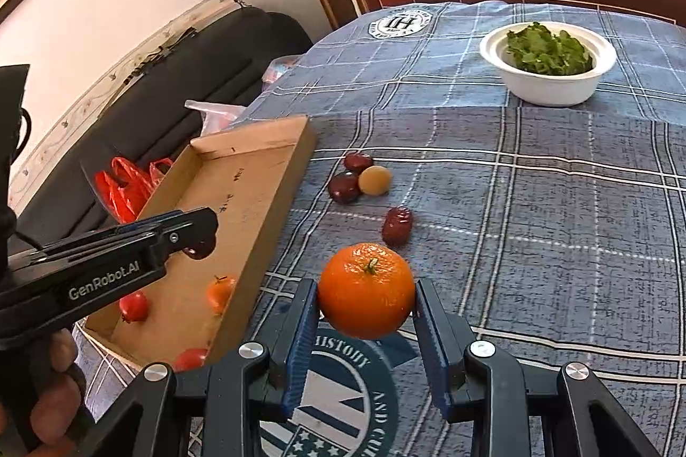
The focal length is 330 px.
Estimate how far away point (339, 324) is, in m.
0.11
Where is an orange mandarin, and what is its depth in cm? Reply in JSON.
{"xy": [367, 289], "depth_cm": 10.4}
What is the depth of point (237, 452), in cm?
4.5
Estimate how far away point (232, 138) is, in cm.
39.7
